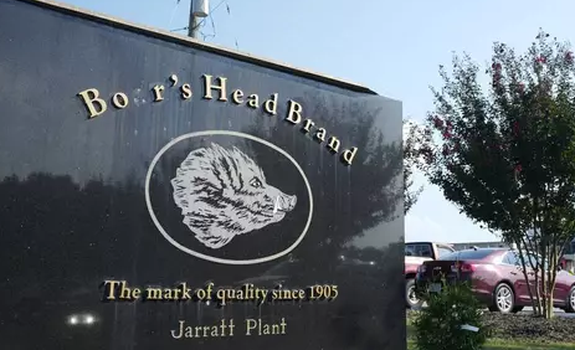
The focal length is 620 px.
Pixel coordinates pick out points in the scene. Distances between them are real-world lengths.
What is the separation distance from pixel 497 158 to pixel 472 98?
143cm

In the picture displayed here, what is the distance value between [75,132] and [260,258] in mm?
1827

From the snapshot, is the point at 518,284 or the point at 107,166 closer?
the point at 107,166

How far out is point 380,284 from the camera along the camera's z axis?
6.08 meters

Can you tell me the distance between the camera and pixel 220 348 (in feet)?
16.3

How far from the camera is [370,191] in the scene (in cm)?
621

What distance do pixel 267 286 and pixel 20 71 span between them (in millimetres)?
2532

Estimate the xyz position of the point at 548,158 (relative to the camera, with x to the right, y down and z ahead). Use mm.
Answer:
(4485, -288, 10617)

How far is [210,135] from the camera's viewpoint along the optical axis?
203 inches

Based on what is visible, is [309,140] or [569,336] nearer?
[309,140]

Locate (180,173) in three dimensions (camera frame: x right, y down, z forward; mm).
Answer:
(-841, -13, 4948)

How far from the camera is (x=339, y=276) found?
19.0 ft

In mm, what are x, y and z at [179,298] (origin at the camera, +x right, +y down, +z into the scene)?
(-829, 950, 4790)

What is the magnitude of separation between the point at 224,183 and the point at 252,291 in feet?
3.06

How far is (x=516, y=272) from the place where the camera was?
13844mm

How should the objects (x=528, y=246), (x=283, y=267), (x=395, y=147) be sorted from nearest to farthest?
(x=283, y=267) < (x=395, y=147) < (x=528, y=246)

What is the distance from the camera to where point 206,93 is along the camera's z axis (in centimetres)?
520

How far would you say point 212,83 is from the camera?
526 centimetres

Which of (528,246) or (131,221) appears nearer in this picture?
(131,221)

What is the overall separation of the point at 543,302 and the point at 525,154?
2930 mm

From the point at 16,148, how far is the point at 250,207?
1911 mm

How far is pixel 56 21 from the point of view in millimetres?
4539

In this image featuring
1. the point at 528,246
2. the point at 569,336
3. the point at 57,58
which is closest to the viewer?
the point at 57,58
